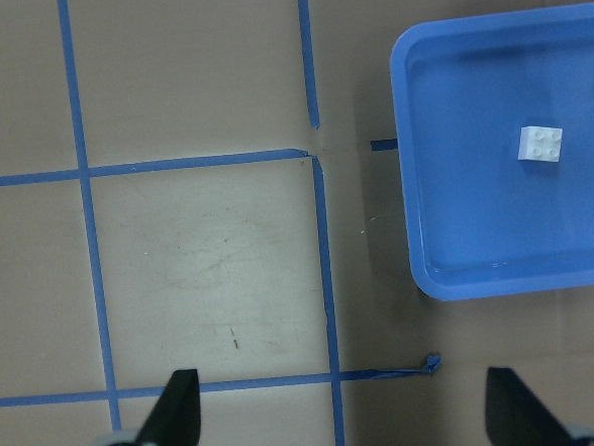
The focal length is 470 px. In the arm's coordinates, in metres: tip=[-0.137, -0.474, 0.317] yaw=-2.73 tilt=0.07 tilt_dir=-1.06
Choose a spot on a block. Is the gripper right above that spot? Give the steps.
Block: at (540, 143)
Spot straight below the gripper: (325, 245)
Error right in the image ≈ 0.210 m
Error up in the image ≈ 0.099 m
Image right, in the arm's axes = (cos(yaw), sin(yaw)) = (cos(-2.73), sin(-2.73)) = (-0.916, -0.400)
Image up, in the arm's axes = (-sin(yaw), cos(yaw)) = (0.400, -0.916)
Move = error right × image right + error up × image up = 0.210 × (-0.916, -0.400) + 0.099 × (0.400, -0.916) = (-0.153, -0.175) m
Goal = tip + move = (-0.137, -0.474) + (-0.153, -0.175) = (-0.290, -0.649) m
Distance to move = √((-0.153)² + (-0.175)²) = 0.232 m
Lined up (within 0.02 m)? 0.232 ≥ 0.02, so no
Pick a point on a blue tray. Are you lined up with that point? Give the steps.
Blue tray: at (500, 224)
Spot straight below the gripper: (325, 245)
Error right in the image ≈ 0.179 m
Error up in the image ≈ 0.019 m
Image right, in the arm's axes = (cos(yaw), sin(yaw)) = (cos(-2.73), sin(-2.73)) = (-0.916, -0.400)
Image up, in the arm's axes = (-sin(yaw), cos(yaw)) = (0.400, -0.916)
Move = error right × image right + error up × image up = 0.179 × (-0.916, -0.400) + 0.019 × (0.400, -0.916) = (-0.156, -0.089) m
Goal = tip + move = (-0.137, -0.474) + (-0.156, -0.089) = (-0.293, -0.563) m
Distance to move = √((-0.156)² + (-0.089)²) = 0.180 m
Lined up (within 0.02 m)? 0.180 ≥ 0.02, so no
